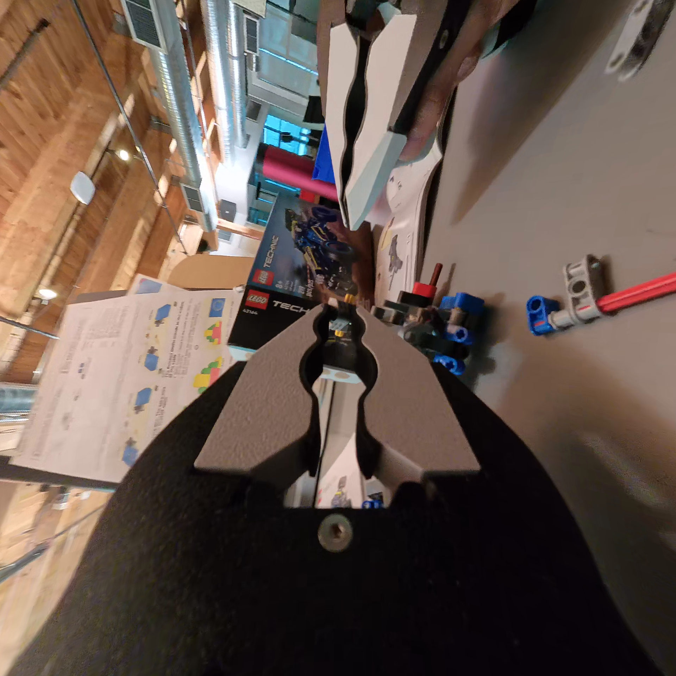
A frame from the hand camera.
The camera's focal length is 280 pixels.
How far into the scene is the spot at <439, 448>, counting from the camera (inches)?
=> 2.7 in.
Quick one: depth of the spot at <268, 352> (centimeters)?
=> 10.0 cm.
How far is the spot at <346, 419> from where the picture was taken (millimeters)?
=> 336 mm.
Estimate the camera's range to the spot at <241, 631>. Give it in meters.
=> 0.040 m.
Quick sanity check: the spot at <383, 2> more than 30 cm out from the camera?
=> No.
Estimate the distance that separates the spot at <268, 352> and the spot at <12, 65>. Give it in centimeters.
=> 413.0 cm.
